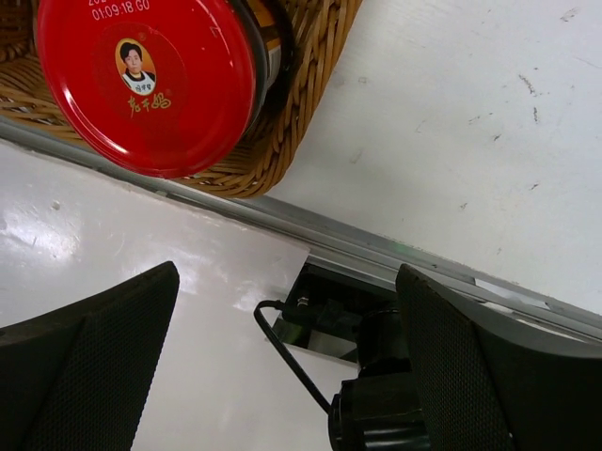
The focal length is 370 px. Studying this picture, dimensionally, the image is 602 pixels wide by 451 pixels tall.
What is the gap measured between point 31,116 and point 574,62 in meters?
0.32

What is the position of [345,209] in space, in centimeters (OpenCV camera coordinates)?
(3.6, -1.8, 29.5)

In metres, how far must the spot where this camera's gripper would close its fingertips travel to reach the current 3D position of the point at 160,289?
0.05

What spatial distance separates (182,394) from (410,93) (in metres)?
0.44

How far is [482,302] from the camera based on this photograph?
35.5cm

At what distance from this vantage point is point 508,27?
0.21 m

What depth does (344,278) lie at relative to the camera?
0.33 metres

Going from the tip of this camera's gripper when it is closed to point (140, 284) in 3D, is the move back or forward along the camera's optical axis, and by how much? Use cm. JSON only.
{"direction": "back", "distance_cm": 3.0}

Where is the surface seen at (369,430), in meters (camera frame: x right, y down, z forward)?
(0.043, 0.127, 0.232)

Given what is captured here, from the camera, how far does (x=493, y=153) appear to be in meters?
0.26

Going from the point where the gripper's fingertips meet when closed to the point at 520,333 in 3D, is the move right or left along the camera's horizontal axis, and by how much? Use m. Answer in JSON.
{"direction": "right", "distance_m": 0.054}

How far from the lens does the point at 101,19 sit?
0.10 metres

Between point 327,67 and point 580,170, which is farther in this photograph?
point 580,170

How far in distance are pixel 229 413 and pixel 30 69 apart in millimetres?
435

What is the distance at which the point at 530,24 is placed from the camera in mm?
212

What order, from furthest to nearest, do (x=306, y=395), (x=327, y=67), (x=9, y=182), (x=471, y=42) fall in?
(x=306, y=395)
(x=9, y=182)
(x=471, y=42)
(x=327, y=67)

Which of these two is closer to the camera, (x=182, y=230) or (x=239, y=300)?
(x=182, y=230)

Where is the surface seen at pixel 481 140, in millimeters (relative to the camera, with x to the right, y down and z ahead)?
(125, -63, 253)

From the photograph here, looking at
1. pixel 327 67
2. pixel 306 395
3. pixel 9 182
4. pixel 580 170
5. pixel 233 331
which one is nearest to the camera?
pixel 327 67

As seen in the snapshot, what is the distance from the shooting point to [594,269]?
303 millimetres

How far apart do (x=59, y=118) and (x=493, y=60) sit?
0.26 metres

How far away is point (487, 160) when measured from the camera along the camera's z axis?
0.856 feet

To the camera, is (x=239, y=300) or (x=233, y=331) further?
(x=233, y=331)

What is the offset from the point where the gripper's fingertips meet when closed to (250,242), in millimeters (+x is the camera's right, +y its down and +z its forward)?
(-37, -6, 167)

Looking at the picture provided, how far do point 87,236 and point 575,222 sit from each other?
0.41 meters

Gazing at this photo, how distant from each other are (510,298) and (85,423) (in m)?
0.36

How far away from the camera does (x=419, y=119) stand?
0.25 m
